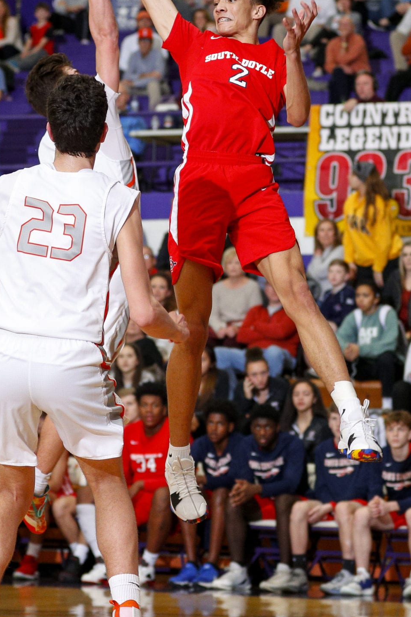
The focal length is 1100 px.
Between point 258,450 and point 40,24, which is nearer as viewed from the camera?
point 258,450

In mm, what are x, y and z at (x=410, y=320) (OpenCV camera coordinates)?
(1899, 110, 10201)

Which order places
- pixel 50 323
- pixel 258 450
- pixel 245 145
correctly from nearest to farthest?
pixel 50 323, pixel 245 145, pixel 258 450

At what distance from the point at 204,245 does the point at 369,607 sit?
3.57 metres

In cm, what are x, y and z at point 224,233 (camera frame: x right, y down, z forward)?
(9, -35, 505)

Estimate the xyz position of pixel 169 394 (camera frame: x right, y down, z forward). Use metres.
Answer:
(-0.17, 0.41, 5.25)

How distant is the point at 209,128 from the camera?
503 cm

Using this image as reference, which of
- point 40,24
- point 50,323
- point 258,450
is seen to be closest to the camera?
point 50,323

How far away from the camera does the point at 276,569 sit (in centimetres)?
888

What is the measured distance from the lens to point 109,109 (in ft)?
16.7

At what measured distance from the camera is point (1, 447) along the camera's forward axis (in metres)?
4.02

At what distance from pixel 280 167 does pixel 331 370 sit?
31.1ft

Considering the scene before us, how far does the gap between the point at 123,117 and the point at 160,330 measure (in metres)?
9.45

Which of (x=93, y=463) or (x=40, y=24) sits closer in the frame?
(x=93, y=463)

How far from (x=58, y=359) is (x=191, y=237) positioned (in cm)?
137

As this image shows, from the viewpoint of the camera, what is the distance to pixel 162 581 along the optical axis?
9043mm

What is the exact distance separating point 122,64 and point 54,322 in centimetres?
1222

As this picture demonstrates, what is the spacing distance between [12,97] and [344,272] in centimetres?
771

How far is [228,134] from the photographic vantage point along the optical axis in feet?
16.5

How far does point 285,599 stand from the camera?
26.0ft

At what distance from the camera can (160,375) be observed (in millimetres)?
9894

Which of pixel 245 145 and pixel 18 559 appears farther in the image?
pixel 18 559

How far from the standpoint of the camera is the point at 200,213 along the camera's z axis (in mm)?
4989
